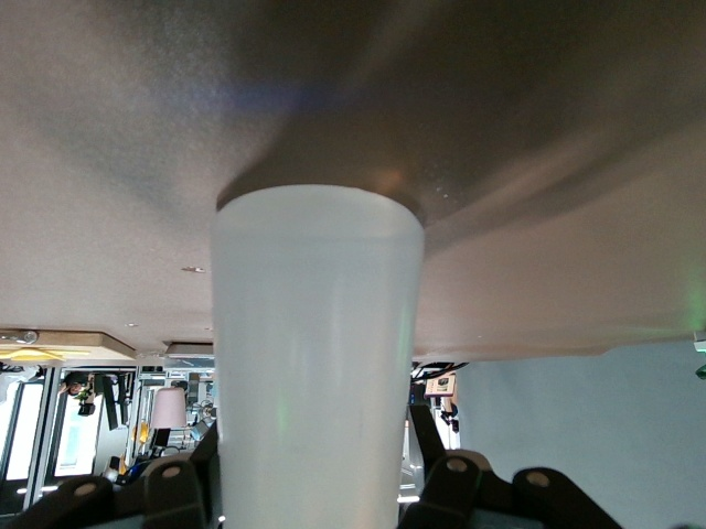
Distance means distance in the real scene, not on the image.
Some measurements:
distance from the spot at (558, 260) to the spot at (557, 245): 1.0 inches
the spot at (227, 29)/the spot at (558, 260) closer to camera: the spot at (227, 29)
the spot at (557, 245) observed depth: 6.6 inches
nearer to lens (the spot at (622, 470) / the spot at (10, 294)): the spot at (10, 294)
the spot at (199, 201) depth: 4.9 inches
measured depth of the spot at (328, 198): 4.6 inches
